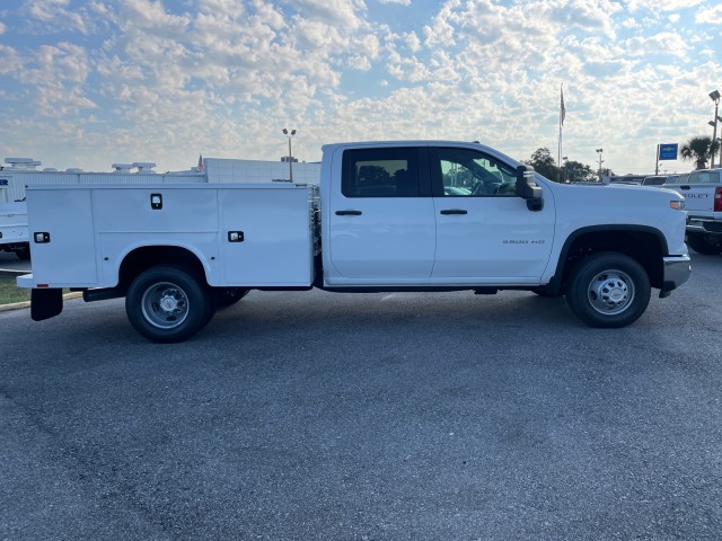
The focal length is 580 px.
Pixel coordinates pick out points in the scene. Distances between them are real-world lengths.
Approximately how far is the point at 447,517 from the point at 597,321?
4326 mm

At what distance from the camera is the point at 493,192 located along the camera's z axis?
6539 mm

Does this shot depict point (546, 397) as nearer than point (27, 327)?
Yes

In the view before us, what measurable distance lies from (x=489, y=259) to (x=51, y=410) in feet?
14.8

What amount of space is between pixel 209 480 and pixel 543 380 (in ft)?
9.64

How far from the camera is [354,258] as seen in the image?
21.4 ft

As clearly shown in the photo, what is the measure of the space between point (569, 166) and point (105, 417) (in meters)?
76.0

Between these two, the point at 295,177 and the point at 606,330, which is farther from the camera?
the point at 295,177

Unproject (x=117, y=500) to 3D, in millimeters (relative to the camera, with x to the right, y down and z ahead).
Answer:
(-1349, 1280, 3238)

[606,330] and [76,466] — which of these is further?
[606,330]

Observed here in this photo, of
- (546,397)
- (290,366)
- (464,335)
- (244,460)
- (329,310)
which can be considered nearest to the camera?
(244,460)

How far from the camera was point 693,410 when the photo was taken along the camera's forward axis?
14.2ft

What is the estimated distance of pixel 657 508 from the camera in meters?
3.06

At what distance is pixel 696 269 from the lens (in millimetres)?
11445

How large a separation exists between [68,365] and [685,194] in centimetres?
1286

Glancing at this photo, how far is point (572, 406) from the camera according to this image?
446 cm

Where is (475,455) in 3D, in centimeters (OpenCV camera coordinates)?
(73, 118, 370)

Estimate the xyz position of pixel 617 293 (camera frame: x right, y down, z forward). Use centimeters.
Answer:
(293, 26, 666)

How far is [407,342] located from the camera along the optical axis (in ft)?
20.8

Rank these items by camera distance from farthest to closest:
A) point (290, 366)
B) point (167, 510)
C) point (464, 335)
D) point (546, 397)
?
point (464, 335)
point (290, 366)
point (546, 397)
point (167, 510)

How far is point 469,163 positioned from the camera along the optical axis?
259 inches

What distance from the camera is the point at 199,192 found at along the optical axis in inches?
243

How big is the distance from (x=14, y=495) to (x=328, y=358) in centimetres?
301
